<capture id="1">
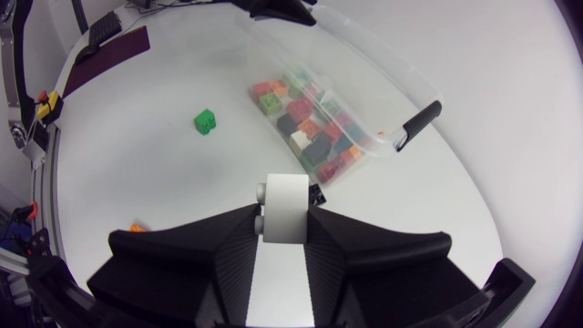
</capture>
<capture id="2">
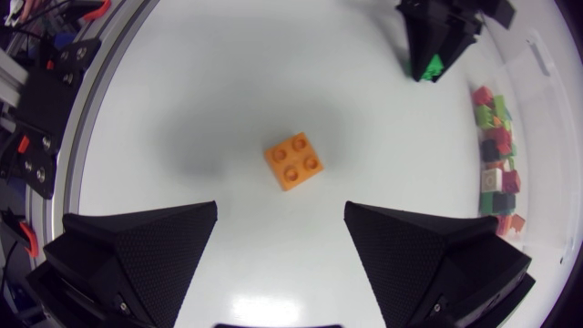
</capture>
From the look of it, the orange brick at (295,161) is 5.7 inches from the camera.
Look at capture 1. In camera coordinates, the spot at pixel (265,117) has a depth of 14.8 inches.
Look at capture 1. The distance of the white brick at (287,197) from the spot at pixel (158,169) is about 11.4 inches.
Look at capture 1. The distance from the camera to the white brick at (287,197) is 3.6 inches.
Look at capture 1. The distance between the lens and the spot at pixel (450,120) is 16.1 inches.
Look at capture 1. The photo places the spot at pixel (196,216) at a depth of 10.6 inches.
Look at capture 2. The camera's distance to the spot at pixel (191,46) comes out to 6.8 inches.
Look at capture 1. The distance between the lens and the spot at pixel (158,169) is 11.6 inches.
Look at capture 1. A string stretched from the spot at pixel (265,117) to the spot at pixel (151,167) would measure 8.7 inches.
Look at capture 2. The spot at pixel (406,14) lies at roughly 5.3 inches from the camera.
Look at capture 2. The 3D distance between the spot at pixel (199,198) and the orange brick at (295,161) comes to 3.1 inches.
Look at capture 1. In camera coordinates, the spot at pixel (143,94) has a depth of 14.7 inches.
